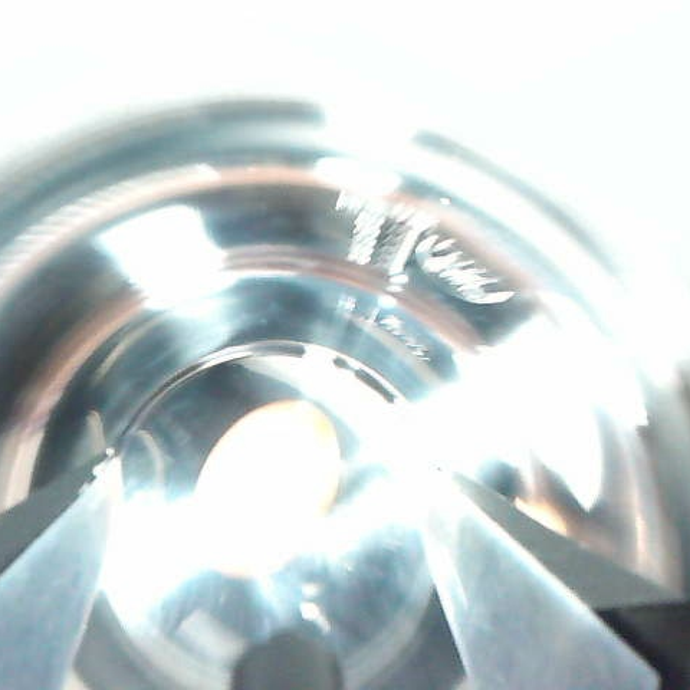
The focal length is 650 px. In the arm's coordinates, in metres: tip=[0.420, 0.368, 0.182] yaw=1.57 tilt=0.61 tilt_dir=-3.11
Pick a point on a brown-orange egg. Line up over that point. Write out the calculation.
Brown-orange egg: pixel (275, 453)
Spot straight below the gripper: (282, 485)
Gap right in the image: about -0.003 m
Gap up in the image: about 0.013 m
Image right, in the arm's axes = (cos(yaw), sin(yaw)) = (cos(1.57), sin(1.57)) = (0.001, 1.000)
Image up, in the arm's axes = (-sin(yaw), cos(yaw)) = (-1.000, 0.001)
Move = gap right * image right + gap up * image up = -0.003 * (0.001, 1.000) + 0.013 * (-1.000, 0.001) = (-0.013, -0.003) m
Target = tip + move = (0.420, 0.368) + (-0.013, -0.003) = (0.407, 0.365) m
Distance to move = sqrt((-0.013)^2 + (-0.003)^2) = 0.013 m
Lined up before moving (within 0.02 m)? 0.013 < 0.02, so yes
